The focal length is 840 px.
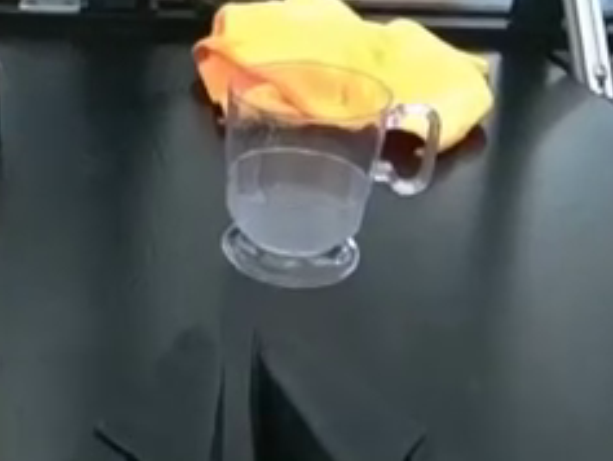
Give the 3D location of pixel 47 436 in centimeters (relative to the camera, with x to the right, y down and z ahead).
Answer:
(-9.1, 7.3, 28.4)

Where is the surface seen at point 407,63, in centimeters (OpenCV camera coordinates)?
(6.6, -11.6, 60.3)

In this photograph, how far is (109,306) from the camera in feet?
1.174

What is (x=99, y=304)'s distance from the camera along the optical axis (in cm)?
35.7

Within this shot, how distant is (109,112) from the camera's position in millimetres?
553

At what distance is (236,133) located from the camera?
0.395 m

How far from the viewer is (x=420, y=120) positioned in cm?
55.6

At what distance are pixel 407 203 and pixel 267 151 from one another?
0.124 m

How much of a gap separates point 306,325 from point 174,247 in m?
0.082

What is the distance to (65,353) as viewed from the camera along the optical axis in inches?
12.78

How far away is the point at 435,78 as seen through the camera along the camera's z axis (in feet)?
1.953

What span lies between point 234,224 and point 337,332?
0.099 m

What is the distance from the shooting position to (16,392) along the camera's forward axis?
11.82 inches

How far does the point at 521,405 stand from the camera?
13.43 inches

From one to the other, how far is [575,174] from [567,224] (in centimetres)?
7.4

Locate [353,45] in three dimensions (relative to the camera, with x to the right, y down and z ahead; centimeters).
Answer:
(2.9, -12.9, 59.9)
